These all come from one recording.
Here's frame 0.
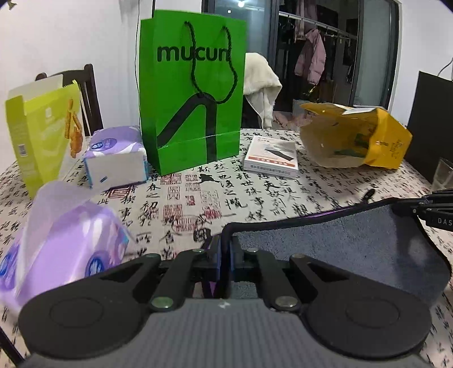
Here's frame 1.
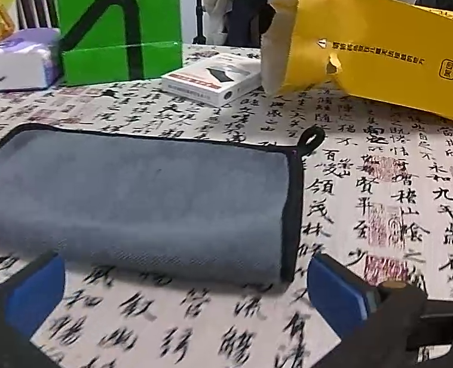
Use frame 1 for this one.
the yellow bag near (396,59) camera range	0.43 metres
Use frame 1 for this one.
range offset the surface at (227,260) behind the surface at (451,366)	0.21 metres
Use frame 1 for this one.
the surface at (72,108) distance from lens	0.53 metres
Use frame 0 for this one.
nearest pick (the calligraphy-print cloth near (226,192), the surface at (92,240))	the surface at (92,240)
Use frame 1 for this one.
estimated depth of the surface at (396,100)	0.45 metres
